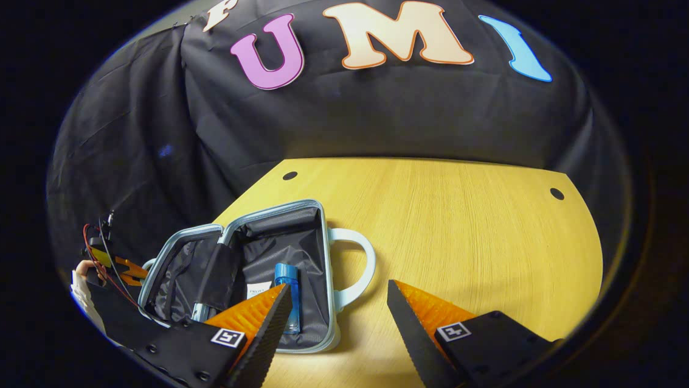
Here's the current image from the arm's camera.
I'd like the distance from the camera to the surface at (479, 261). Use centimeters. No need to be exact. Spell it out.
twenty-seven centimetres
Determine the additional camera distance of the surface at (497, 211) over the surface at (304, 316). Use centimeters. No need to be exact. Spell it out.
twelve centimetres
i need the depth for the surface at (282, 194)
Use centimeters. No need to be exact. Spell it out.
sixty centimetres
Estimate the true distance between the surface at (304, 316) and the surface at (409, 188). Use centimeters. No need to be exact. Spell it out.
forty-one centimetres
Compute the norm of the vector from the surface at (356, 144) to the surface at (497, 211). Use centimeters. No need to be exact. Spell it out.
forty-eight centimetres
